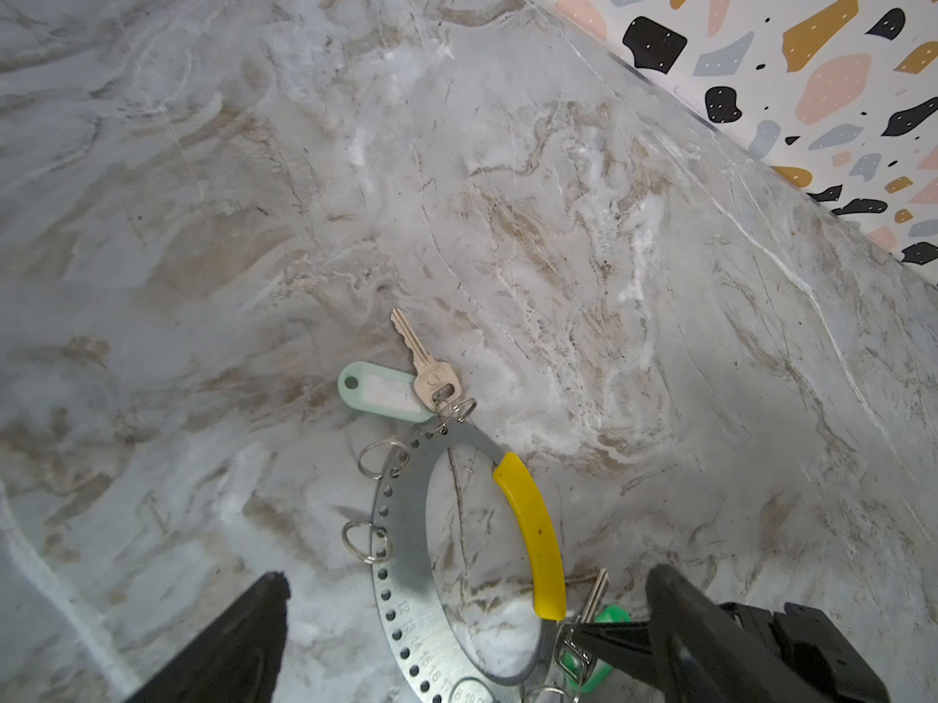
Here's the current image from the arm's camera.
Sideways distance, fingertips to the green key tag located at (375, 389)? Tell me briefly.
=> Estimate: 4.0 cm left.
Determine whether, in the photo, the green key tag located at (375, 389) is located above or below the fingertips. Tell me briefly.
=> The green key tag located at (375, 389) appears above the fingertips in the photo.
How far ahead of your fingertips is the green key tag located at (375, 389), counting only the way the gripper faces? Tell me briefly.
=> Looks like 10.4 cm.
